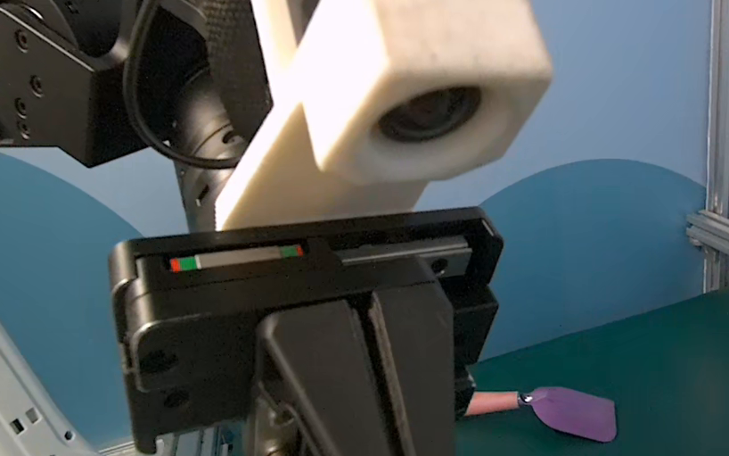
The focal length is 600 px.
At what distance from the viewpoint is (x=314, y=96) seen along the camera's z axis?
0.321 ft

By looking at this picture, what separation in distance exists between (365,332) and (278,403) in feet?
0.081

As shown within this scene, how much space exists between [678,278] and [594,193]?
0.190 meters

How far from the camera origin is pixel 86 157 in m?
0.231

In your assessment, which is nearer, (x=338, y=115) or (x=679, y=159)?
(x=338, y=115)

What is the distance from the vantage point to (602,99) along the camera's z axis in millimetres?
749

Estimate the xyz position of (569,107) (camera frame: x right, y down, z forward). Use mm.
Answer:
(262, -140, 744)

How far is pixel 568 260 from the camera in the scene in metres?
0.793

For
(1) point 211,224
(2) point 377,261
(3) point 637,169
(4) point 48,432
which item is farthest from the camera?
(3) point 637,169

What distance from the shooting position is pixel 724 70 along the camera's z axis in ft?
2.439

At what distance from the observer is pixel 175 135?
0.224m

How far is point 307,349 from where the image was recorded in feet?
0.422

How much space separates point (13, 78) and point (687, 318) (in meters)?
0.766

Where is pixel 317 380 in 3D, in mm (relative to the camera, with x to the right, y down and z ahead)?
(-9, 30, 126)

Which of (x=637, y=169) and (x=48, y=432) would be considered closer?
(x=48, y=432)

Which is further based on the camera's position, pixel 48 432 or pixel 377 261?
pixel 48 432

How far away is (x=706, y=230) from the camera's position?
78.5 cm

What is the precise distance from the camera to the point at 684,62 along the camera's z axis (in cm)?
75.3

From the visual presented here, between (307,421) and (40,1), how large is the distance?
0.168m

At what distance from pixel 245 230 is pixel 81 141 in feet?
0.374

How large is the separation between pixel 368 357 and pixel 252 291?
28 mm

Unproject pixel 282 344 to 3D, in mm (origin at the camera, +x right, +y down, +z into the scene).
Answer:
(-17, 23, 128)

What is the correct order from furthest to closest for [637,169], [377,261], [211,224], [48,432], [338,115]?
[637,169], [48,432], [211,224], [377,261], [338,115]
